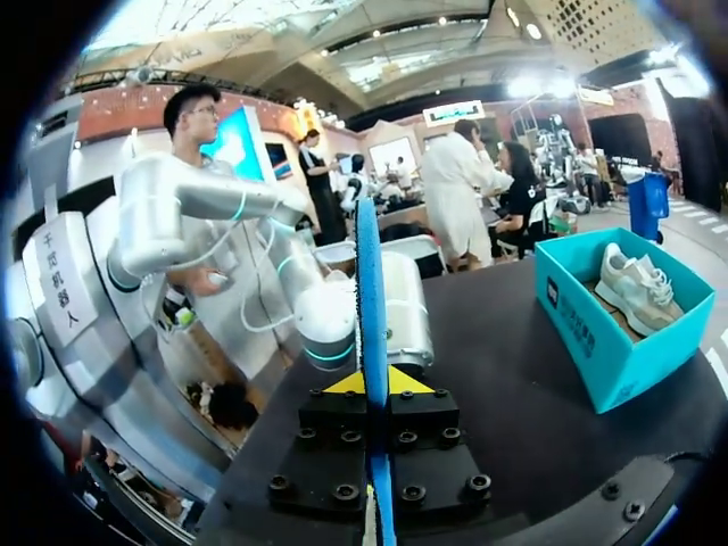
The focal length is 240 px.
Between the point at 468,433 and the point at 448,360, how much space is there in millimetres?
174

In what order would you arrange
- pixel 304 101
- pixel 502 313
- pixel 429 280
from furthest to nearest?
pixel 304 101, pixel 429 280, pixel 502 313

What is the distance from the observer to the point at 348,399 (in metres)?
0.08

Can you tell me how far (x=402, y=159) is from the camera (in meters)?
5.68

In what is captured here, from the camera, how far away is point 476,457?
0.798ft

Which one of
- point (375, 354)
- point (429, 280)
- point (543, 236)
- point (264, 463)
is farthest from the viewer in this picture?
point (543, 236)

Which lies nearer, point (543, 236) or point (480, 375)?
point (480, 375)

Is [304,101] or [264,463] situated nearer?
[264,463]

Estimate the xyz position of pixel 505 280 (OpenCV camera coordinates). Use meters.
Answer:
(0.366, 0.002, 0.633)

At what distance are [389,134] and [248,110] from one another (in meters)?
6.09

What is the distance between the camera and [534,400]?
0.931 feet

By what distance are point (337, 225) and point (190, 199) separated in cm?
244.4

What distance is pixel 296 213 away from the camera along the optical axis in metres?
0.59

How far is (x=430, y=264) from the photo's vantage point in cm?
140.4

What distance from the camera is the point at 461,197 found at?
130.1 centimetres

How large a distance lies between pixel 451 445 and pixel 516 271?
2.358 ft

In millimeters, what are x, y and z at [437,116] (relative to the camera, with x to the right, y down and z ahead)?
(1613, -4600, 5480)

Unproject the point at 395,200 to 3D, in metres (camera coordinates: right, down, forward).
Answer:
(0.189, -0.987, 2.879)

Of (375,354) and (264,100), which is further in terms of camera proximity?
(264,100)

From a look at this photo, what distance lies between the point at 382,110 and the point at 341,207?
5142 mm

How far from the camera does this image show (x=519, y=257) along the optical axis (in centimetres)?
154.6

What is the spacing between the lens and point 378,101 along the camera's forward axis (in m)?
5.63

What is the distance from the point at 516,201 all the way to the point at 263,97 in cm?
524.6
